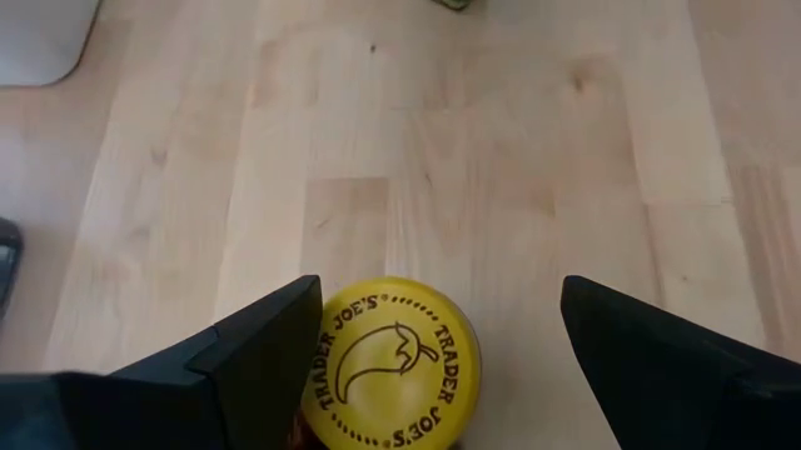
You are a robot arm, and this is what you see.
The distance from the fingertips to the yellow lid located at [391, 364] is 22 millimeters.
